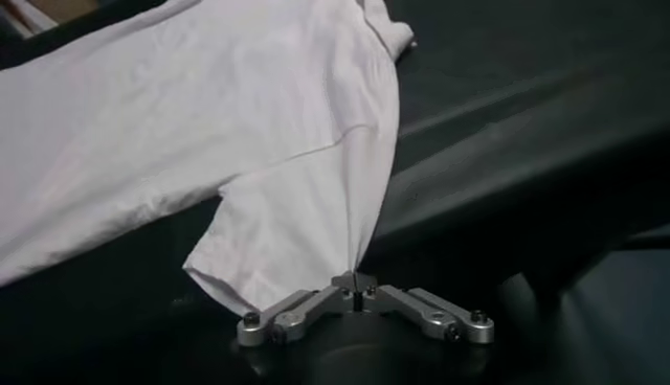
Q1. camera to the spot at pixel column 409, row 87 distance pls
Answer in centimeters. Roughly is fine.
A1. About 31 cm

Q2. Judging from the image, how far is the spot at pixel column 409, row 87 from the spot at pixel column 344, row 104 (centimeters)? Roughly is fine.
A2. About 6 cm

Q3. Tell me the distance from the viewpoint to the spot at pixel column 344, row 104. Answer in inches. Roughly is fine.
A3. About 12 in

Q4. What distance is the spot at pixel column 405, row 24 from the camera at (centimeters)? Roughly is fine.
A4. About 35 cm

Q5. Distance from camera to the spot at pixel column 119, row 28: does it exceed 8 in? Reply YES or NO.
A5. YES

